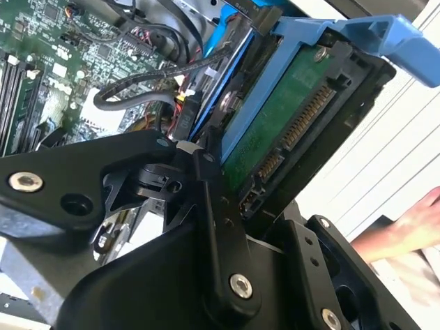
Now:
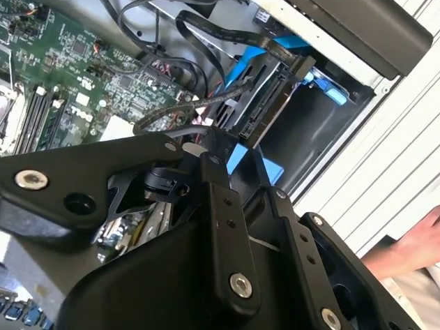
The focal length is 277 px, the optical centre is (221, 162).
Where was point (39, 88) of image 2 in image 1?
[11, 57]
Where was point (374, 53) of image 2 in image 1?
[363, 9]
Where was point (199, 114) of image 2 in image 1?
[180, 86]
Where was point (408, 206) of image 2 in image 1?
[406, 186]
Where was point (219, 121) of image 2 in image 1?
[201, 94]
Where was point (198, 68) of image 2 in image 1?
[180, 36]
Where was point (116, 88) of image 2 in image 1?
[94, 58]
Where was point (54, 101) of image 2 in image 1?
[28, 71]
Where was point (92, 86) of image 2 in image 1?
[68, 55]
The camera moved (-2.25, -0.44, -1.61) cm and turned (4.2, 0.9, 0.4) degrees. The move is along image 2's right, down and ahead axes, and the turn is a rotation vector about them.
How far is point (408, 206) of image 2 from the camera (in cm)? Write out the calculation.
In image 1: (406, 186)
Lens distortion: small
With the camera's turn undone = (406, 186) rotated by (-4.2, -0.9, -0.4) degrees = (402, 205)
Parallax in x = 402 − 408 = -6 px, too small to triangulate
Depth by eye ≈ 43.8 cm
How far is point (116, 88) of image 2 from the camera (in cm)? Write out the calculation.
In image 1: (94, 58)
Lens distortion: small
With the camera's turn undone = (94, 58) rotated by (-4.2, -0.9, -0.4) degrees = (91, 81)
Parallax in x = 91 − 116 = -25 px
Pixels from centre = 91 − 221 = -130 px
Depth = (focal length × move right − pixels from centre × move ahead) ÷ parallax = (277 × (-2.25) − (-130) × (-1.61)) ÷ (-25) = (-623.25 − 209.3) ÷ (-25) = -832.55 ÷ (-25) = 33.3 cm
